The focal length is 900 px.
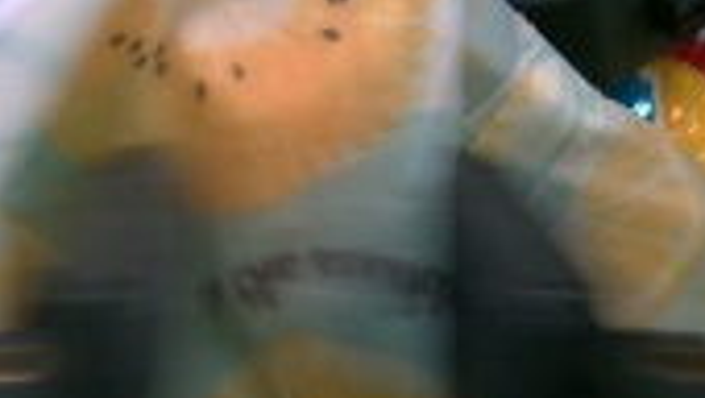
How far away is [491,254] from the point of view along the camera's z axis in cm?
8.1

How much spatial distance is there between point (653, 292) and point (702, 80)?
4.0 centimetres

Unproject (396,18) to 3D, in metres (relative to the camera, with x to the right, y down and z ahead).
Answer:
(0.004, -0.017, 0.087)

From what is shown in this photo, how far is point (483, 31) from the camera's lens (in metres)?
0.091

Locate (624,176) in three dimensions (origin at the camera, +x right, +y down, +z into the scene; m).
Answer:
(0.027, -0.002, 0.097)

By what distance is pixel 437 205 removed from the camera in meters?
0.088

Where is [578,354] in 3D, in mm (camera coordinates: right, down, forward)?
(17, 12, 75)

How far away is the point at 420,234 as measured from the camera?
0.287 feet

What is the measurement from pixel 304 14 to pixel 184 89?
14 millimetres

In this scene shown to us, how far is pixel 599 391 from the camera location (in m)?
0.073

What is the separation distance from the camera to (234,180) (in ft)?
0.286

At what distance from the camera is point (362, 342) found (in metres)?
0.089

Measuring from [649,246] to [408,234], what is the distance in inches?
1.05

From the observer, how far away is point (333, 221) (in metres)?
0.087

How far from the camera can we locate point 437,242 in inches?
3.45
